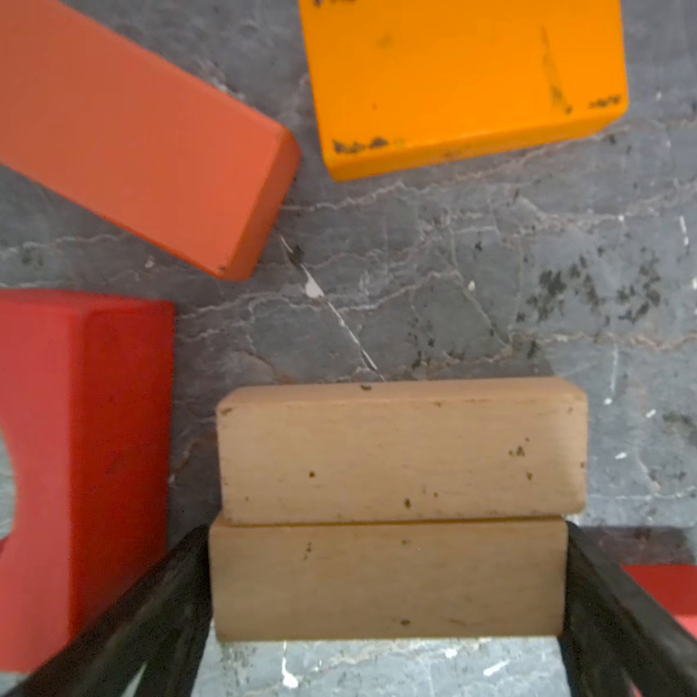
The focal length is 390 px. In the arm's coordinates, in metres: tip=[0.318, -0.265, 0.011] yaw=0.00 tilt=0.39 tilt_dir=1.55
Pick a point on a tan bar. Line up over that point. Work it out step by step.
Tan bar: pixel (400, 579)
Going straight down, the gripper lands at: (378, 554)
Gap right in the image ≈ 0.004 m
Gap up in the image ≈ 0.003 m
Image right, in the arm's axes = (cos(yaw), sin(yaw)) = (cos(0.00), sin(0.00)) = (1.000, 0.000)
Image up, in the arm's axes = (-sin(yaw), cos(yaw)) = (0.000, 1.000)
Move = gap right × image right + gap up × image up = 0.004 × (1.000, 0.000) + 0.003 × (0.000, 1.000) = (0.004, 0.003) m
New position = tip + move = (0.318, -0.265) + (0.004, 0.003) = (0.322, -0.262) m
Distance to move = √(0.004² + 0.003²) = 0.005 m
Already lined up (within 0.02 m)? 0.005 < 0.02, so yes
